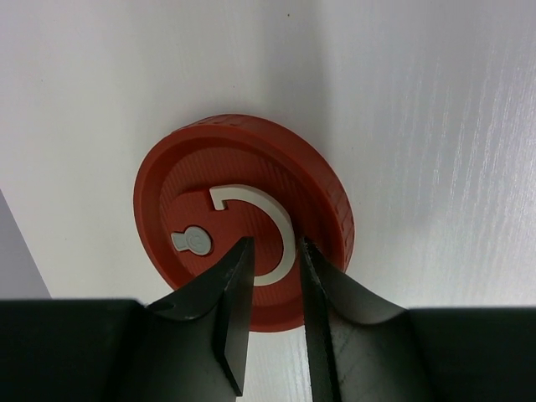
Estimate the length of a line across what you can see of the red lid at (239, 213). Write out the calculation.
Actual size ~ 10.8 cm
Edges: (142, 163), (345, 268)
Apparent size = sqrt((345 - 142)**2 + (268 - 163)**2) = 229 px
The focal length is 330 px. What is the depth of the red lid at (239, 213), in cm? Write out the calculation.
Distance from the camera = focal length * actual size / apparent size = 330 * 10.8 / 229 = 15.6 cm
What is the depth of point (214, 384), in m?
0.073
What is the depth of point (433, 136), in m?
0.123
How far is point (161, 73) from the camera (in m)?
0.156
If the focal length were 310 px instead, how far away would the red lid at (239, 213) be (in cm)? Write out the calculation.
Distance from the camera = focal length * actual size / apparent size = 310 * 10.8 / 229 = 14.6 cm
